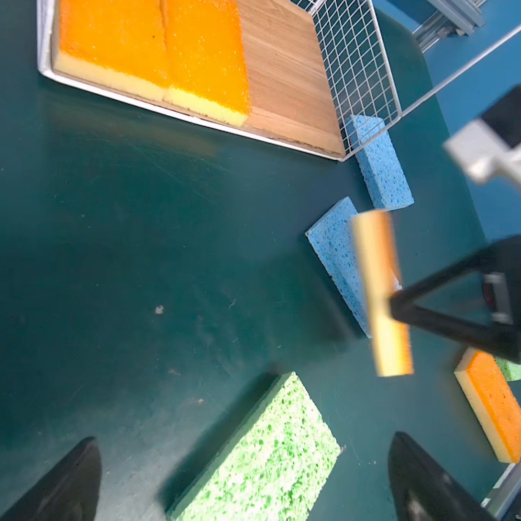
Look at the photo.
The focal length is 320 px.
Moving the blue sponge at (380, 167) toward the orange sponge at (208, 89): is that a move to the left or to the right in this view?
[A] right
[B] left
[B] left
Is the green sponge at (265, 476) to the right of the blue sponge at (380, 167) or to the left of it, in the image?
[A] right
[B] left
[B] left
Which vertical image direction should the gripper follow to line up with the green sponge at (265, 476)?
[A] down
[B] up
[A] down
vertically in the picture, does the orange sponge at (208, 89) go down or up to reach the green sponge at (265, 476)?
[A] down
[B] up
[A] down
